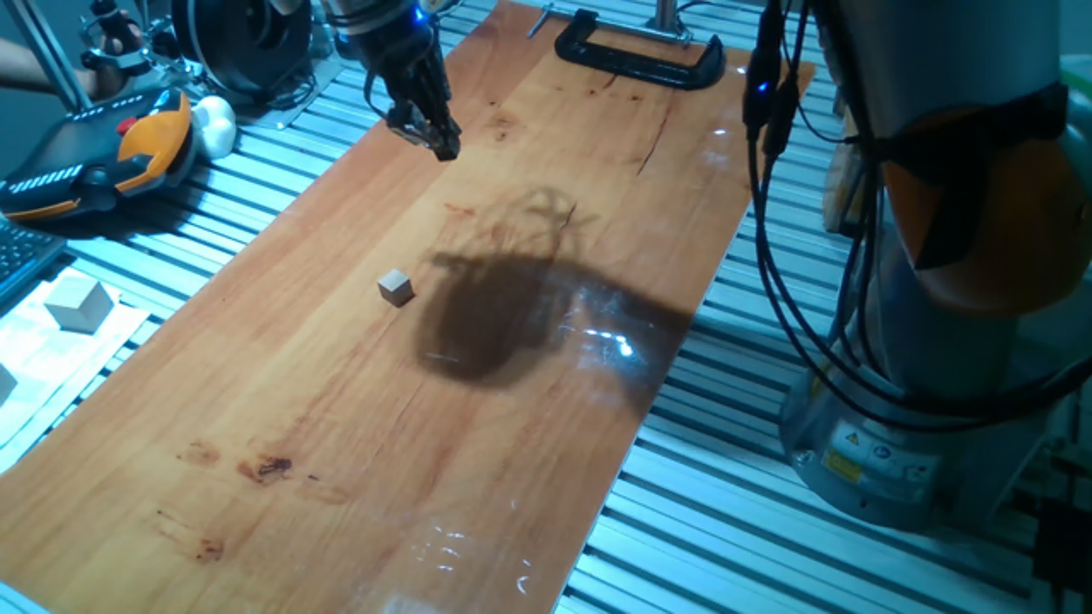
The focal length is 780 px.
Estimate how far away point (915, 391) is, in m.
0.658
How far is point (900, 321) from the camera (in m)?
0.670
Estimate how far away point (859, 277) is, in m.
0.712
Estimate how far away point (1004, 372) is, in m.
0.652
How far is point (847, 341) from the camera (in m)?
0.702
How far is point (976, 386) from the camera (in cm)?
64.9
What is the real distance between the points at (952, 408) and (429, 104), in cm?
55.5
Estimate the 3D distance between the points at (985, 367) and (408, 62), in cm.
57.3
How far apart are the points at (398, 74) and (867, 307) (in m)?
0.480
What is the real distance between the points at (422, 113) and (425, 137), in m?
0.027
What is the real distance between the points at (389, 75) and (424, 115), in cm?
6.4
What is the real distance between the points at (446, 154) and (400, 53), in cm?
13.2
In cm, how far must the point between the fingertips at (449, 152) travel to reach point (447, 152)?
2.2
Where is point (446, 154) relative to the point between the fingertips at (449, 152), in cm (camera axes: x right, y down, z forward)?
-0.1, 0.6, -2.3
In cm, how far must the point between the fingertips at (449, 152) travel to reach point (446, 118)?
3.9
